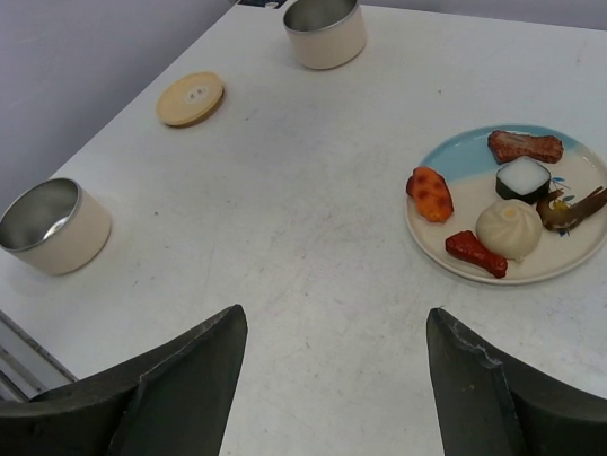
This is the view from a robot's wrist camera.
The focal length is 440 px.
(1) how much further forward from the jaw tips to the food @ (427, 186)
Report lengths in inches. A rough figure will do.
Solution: Around 11in
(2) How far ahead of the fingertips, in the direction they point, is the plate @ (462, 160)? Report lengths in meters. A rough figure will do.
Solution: Around 0.33m
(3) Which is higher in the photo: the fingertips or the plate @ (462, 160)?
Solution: The plate @ (462, 160)
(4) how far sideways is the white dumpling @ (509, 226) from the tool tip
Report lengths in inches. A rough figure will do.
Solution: 6in to the right
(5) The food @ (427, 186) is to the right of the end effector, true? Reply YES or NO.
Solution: YES
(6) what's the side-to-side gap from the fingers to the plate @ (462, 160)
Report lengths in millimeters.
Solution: 127mm to the right
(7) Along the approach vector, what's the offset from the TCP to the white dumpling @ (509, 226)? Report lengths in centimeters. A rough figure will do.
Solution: Around 20cm
